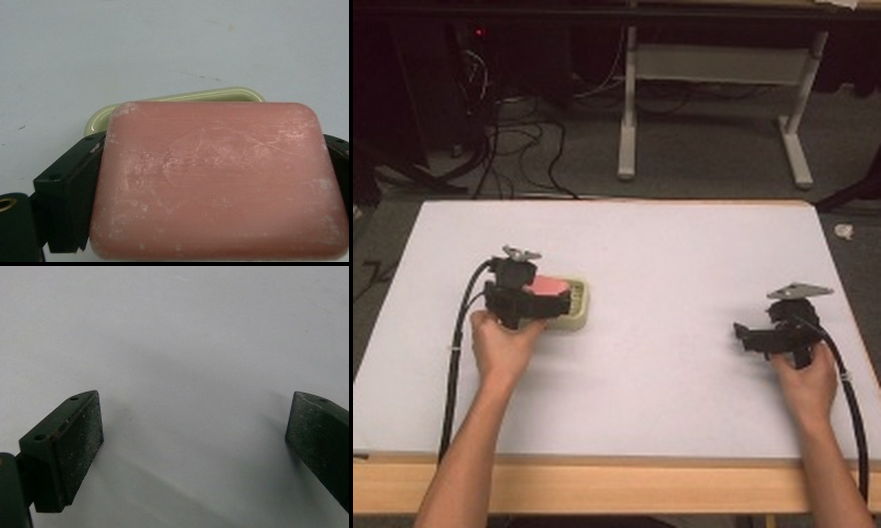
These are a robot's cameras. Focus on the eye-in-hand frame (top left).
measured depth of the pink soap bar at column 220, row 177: 0.07 m
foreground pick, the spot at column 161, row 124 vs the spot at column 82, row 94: The spot at column 161, row 124
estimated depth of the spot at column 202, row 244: 0.06 m
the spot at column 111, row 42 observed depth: 0.23 m
